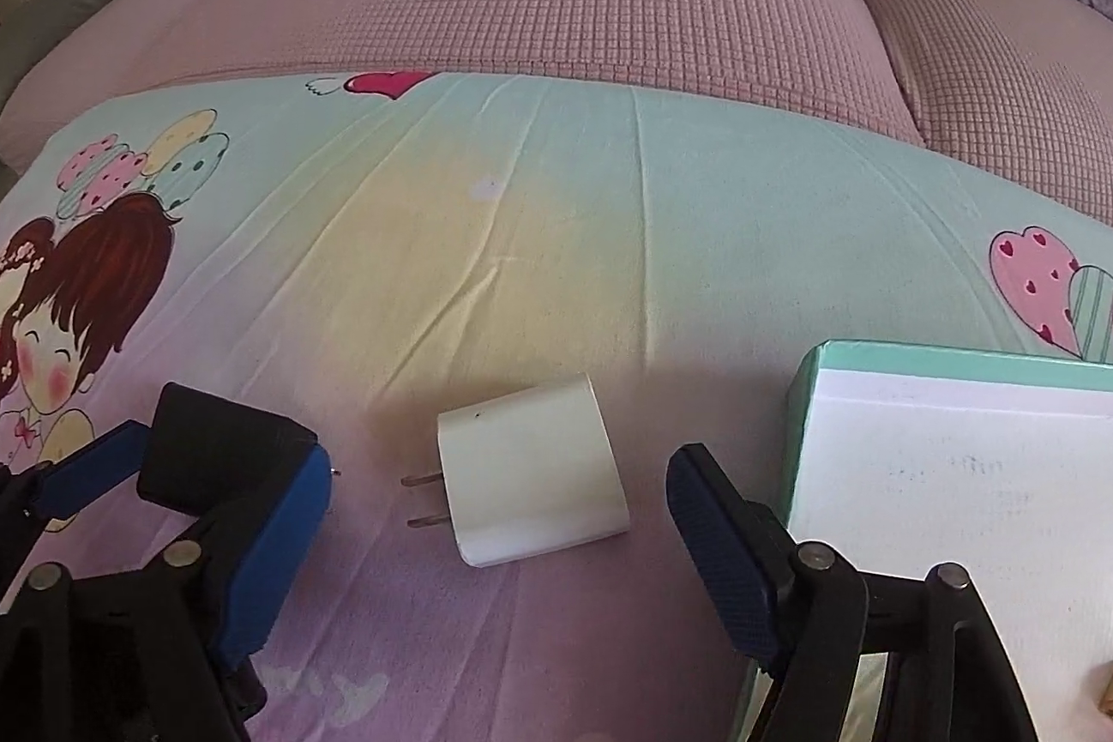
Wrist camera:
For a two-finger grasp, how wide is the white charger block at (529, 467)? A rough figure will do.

4 cm

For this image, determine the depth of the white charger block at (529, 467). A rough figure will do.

12 cm

